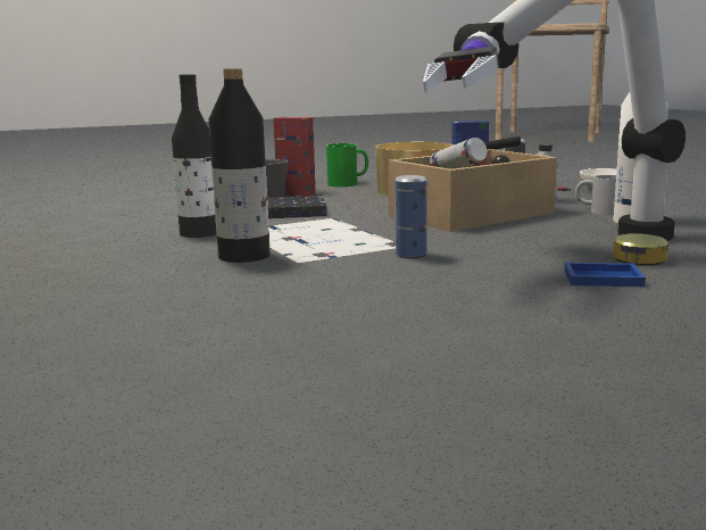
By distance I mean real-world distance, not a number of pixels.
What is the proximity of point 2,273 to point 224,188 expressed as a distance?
375 millimetres

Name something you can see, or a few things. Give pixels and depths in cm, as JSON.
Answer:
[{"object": "book", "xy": [297, 207], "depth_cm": 158.1}, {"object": "mug", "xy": [600, 193], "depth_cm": 154.2}, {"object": "tray", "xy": [604, 274], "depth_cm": 110.7}, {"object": "bottle", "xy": [192, 166], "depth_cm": 138.5}]

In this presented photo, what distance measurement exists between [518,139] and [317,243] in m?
0.65

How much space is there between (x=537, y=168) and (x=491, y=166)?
0.438 feet

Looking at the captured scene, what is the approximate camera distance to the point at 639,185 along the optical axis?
4.290 feet

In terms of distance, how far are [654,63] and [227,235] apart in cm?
76.9

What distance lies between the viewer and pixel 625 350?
2.700ft

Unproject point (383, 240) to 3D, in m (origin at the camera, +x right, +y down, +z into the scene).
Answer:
(0.057, -0.045, 1.365)

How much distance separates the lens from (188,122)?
1.38 metres

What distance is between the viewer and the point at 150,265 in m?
1.23

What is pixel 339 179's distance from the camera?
1.96m

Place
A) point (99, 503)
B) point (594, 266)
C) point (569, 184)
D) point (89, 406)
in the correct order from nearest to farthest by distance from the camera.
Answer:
point (99, 503), point (89, 406), point (594, 266), point (569, 184)

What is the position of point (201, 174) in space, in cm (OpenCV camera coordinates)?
(-28.2, -16.9, 139.4)

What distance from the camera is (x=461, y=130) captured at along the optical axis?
6.249 feet

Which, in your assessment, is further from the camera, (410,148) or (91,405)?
(410,148)

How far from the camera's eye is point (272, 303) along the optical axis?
1024 millimetres

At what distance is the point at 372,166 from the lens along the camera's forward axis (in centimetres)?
234.1
